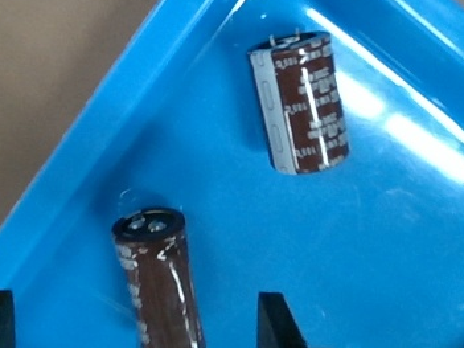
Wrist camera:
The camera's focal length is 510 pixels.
Sighting down the gripper, is the brown capacitor at pixel (150, 237) within 10 millimetres of that line? nope
